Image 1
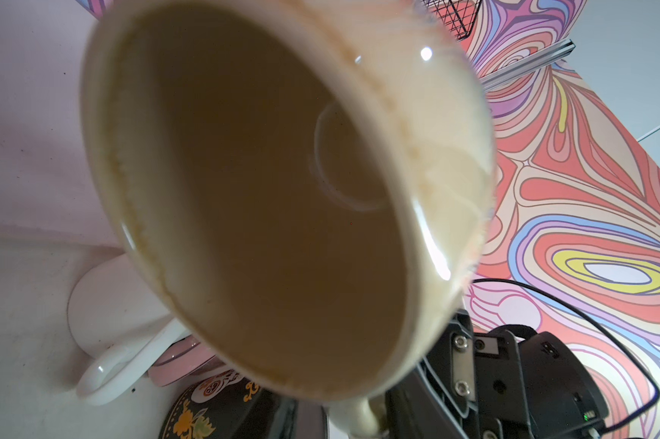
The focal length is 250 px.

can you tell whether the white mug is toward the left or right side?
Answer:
Left
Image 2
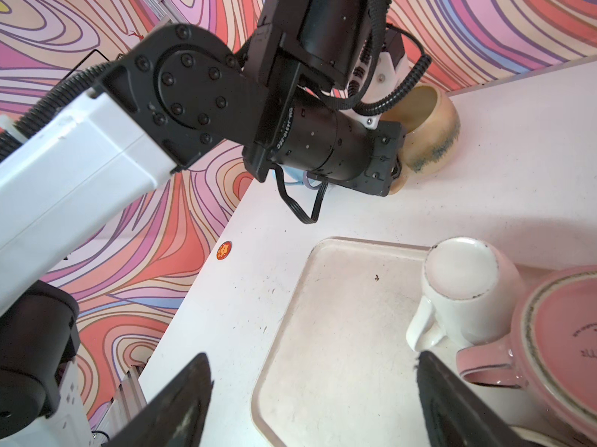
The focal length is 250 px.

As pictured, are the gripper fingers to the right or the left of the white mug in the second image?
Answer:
Left
